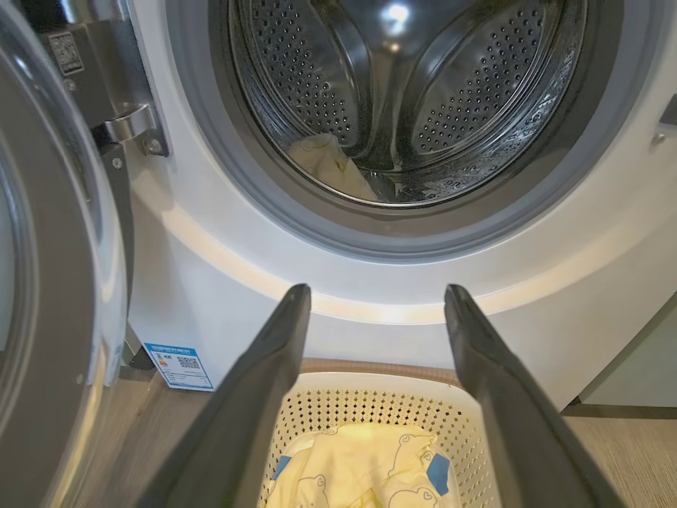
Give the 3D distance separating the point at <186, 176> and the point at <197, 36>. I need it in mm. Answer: It's about 119 mm.
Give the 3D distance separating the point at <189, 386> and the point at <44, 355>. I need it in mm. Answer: It's about 359 mm.
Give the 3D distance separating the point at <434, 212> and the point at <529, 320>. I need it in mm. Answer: It's about 158 mm.
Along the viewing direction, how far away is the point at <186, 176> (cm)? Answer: Estimated at 31.9 cm.
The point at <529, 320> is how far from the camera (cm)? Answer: Roughly 35.8 cm from the viewpoint.
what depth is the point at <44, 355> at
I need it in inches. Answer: Roughly 8.2 in.
